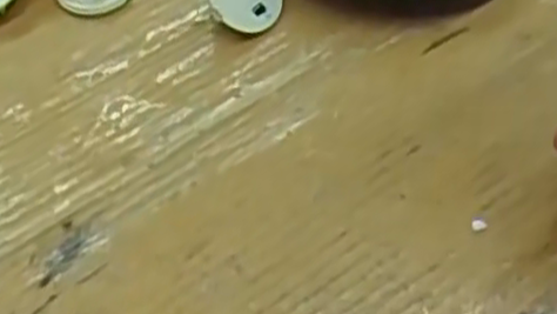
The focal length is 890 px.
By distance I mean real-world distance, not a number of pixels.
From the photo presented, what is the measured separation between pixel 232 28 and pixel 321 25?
42mm

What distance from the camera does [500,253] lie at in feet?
1.14

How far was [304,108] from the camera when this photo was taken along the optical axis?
1.285 feet

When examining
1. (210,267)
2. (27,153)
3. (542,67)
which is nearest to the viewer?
(210,267)

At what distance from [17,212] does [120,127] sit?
0.06 meters

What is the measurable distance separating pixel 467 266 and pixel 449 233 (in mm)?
15

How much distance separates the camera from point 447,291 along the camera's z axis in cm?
33.7

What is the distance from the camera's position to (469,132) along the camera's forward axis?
1.271 ft

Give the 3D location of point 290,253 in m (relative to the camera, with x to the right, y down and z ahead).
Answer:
(0.005, 0.038, 0.350)

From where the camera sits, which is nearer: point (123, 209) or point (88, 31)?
point (123, 209)

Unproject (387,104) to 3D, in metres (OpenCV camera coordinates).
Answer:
(0.048, -0.024, 0.399)

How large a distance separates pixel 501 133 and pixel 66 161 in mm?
186

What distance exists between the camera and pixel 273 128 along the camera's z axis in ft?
1.27

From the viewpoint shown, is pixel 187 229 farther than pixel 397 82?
No

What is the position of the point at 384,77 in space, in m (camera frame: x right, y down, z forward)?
(0.049, -0.037, 0.412)

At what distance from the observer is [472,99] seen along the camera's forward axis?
0.40 metres

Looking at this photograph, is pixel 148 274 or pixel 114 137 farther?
pixel 114 137

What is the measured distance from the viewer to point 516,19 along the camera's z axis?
1.403ft

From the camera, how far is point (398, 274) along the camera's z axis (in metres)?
0.34

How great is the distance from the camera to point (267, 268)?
34.5 centimetres

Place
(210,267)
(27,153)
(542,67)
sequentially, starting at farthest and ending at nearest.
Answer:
(542,67) → (27,153) → (210,267)

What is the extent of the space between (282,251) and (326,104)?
0.08 m

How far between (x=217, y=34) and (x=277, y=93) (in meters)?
0.04
